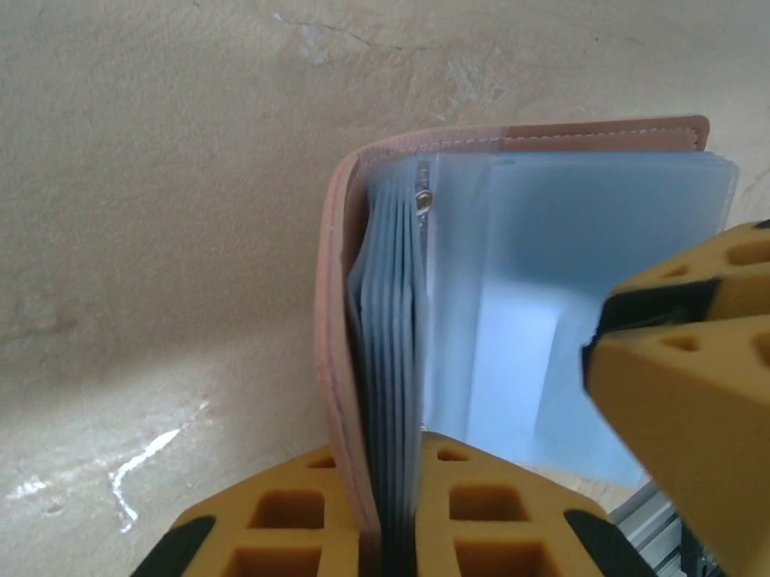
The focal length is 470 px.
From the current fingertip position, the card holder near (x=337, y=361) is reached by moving one centimetre left, four centimetres up and two centimetres back.
